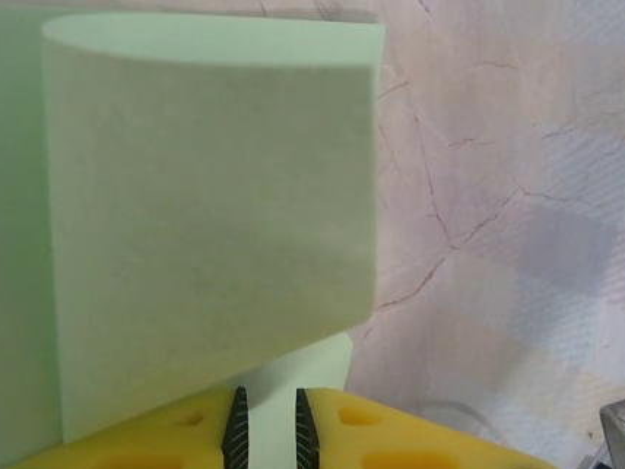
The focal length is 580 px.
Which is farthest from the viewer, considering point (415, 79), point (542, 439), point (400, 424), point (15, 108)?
point (542, 439)

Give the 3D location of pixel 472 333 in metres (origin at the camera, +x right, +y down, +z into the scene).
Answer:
(0.045, 0.028, 0.169)

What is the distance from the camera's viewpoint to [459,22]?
4.41 inches

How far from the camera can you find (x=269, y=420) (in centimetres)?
10.2

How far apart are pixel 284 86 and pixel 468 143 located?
2.51 inches

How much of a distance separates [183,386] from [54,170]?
3.8 centimetres

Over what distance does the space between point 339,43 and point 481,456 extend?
0.194ft

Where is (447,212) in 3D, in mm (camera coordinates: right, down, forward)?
(30, -5, 133)

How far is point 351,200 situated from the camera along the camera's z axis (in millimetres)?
100

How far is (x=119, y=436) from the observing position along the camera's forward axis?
7.2 cm

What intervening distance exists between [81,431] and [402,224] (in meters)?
0.07

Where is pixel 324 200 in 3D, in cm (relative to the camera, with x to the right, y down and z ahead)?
(0.2, -0.6, 9.4)

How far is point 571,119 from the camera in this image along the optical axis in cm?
17.8

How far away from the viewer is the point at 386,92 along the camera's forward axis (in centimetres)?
10.1

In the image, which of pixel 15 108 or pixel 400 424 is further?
pixel 400 424

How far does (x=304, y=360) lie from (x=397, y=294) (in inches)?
1.23

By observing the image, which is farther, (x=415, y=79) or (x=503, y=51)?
(x=503, y=51)

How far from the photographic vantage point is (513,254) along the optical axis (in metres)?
0.17

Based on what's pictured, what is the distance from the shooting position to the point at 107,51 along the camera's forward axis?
5.9 cm

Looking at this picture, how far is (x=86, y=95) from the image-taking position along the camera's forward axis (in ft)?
0.19

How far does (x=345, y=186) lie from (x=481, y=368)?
109mm

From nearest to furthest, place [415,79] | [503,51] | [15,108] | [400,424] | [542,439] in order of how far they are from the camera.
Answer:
1. [15,108]
2. [400,424]
3. [415,79]
4. [503,51]
5. [542,439]
